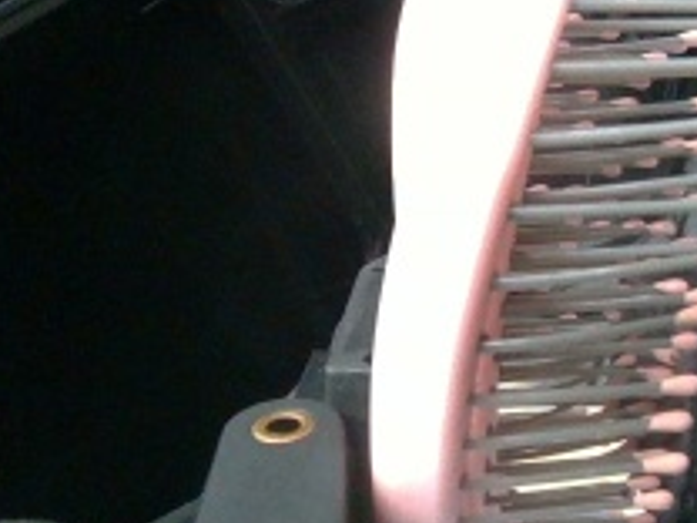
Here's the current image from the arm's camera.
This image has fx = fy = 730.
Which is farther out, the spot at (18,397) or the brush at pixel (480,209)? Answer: spot at (18,397)
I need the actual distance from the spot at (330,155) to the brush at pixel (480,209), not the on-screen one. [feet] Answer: 4
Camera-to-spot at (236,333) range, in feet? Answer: 4
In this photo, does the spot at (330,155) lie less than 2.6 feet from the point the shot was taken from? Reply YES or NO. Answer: NO
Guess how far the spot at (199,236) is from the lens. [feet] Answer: 4
